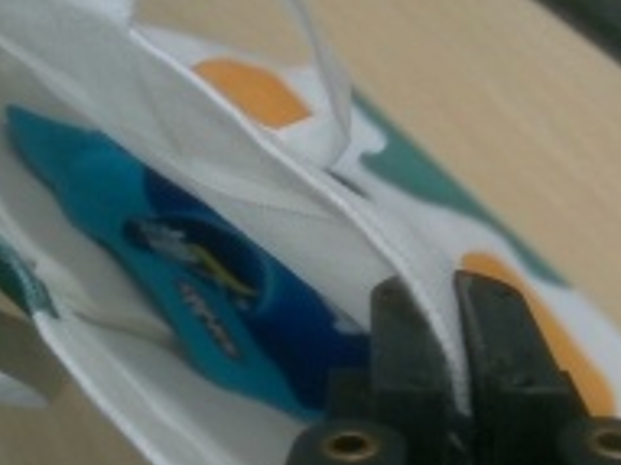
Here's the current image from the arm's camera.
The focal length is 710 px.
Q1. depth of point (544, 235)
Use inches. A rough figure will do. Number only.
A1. 19

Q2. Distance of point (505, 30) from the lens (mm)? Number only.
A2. 605

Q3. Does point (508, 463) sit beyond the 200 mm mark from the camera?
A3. No

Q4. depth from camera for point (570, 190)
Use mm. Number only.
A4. 497

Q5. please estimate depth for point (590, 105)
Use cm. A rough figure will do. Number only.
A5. 55

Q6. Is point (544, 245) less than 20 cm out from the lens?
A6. No

